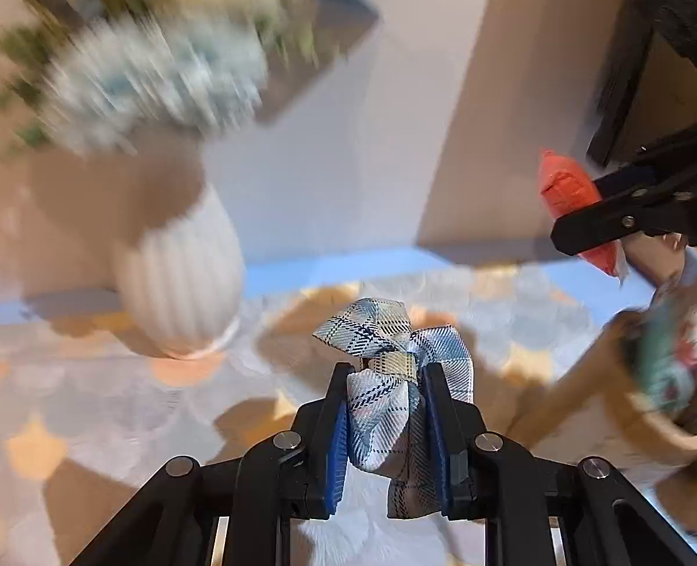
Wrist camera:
### Under 60 centimetres from the camera, pixel (364, 87)?
(A) Yes (B) No
A

### Which has the lower depth value, pixel (195, 530) or pixel (639, 468)?
(A) pixel (639, 468) (B) pixel (195, 530)
B

### how far away is pixel (545, 299) from pixel (223, 229)
(A) 32 centimetres (B) 15 centimetres (C) 149 centimetres (D) 69 centimetres
A

### What's the depth to pixel (470, 316)?
(A) 31 centimetres (B) 43 centimetres
A

### I'd like to know the distance between pixel (195, 530) and pixel (364, 87).
(A) 41 centimetres (B) 14 centimetres (C) 20 centimetres (D) 28 centimetres
D

### What distance separates pixel (223, 229) from the camera?
(A) 21 centimetres (B) 11 centimetres
A

### does pixel (545, 299) sit closer to the lens than pixel (578, 353) does
(A) No (B) Yes
A

### Kindly provide the distance between pixel (578, 353) and pixel (470, 316).
(A) 18 centimetres (B) 11 centimetres (C) 27 centimetres (D) 42 centimetres
B

